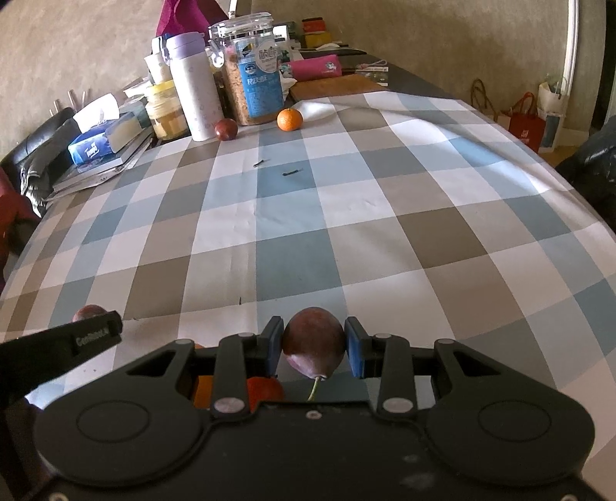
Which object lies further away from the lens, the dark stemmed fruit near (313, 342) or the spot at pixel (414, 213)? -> The spot at pixel (414, 213)
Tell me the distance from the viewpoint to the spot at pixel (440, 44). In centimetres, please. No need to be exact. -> Approx. 123cm
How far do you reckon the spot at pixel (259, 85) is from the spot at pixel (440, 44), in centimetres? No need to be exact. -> Approx. 152cm
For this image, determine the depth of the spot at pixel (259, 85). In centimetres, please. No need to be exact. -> Approx. 39cm
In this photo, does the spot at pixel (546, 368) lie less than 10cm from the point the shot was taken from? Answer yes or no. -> No
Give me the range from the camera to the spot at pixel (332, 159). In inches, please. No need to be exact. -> Approx. 13in
